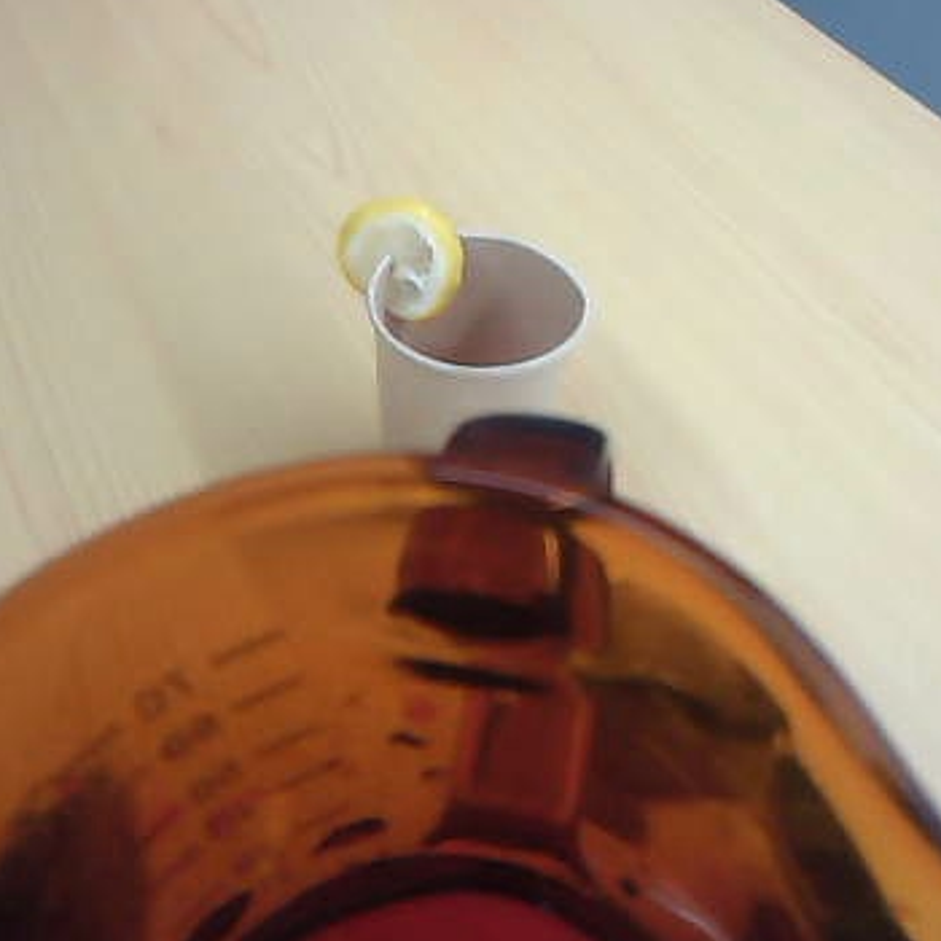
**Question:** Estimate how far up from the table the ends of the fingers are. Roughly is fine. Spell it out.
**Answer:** Twenty-six centimetres.

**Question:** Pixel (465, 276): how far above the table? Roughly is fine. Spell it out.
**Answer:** Eight centimetres.

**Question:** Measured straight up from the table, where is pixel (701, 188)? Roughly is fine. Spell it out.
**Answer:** Zero centimetres.

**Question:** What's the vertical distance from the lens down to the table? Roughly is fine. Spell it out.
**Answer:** Thirty-five centimetres.

